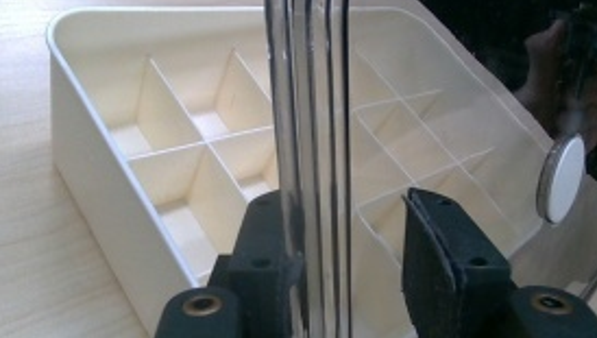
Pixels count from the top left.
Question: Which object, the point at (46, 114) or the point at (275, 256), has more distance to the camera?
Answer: point at (46, 114)

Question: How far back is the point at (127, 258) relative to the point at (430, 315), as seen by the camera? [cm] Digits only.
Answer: 11.7

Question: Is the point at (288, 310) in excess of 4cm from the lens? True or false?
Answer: True.

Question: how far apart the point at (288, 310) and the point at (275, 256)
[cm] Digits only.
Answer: 1.1

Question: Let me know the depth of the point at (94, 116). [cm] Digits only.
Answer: 18.5

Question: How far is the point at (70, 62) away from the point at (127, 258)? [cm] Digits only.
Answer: 9.6

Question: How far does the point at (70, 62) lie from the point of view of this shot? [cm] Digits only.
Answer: 22.3

